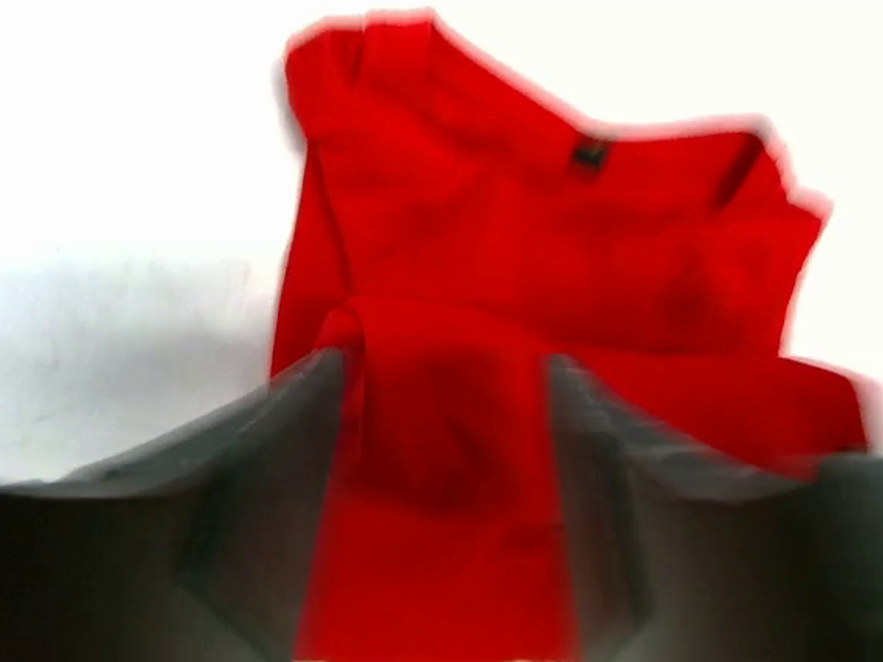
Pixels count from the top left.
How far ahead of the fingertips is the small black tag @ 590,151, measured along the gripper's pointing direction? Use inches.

Something like 4.7 in.

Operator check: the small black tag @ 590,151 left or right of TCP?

My answer: right.

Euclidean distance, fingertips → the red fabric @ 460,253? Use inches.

Approximately 3.4 in.

